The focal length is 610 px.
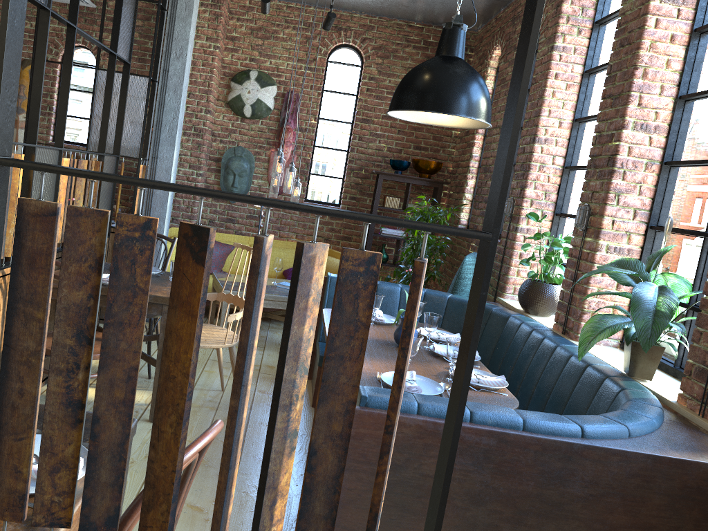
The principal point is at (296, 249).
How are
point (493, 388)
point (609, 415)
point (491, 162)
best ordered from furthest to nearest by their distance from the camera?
1. point (491, 162)
2. point (493, 388)
3. point (609, 415)

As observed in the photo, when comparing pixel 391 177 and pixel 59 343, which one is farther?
pixel 391 177

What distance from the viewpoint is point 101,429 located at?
92 cm

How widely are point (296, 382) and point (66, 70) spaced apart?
2.98 m

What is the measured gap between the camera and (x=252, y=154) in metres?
6.74

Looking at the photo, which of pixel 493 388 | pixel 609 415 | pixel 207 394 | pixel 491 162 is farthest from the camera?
pixel 491 162

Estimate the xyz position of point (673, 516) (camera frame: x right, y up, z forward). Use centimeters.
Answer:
(120, -85, 193)

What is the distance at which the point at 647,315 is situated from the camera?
2.46 metres

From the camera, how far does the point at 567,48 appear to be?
171 inches

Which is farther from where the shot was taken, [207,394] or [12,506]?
[207,394]

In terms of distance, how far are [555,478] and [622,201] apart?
74.3 inches

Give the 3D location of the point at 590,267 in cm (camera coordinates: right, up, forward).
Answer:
(160, -9, 330)

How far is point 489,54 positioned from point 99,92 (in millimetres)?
3667

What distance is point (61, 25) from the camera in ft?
21.7

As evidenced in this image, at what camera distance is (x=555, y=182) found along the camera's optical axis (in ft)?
14.6

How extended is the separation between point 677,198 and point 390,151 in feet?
12.5

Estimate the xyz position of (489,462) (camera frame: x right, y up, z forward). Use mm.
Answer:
(610, -669, 1914)

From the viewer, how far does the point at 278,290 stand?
5.18 metres

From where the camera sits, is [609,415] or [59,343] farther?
[609,415]

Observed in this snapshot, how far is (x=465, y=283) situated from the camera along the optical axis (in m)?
4.55

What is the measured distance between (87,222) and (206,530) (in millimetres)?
1982

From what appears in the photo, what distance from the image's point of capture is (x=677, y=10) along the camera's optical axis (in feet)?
10.3

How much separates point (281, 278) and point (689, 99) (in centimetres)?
420
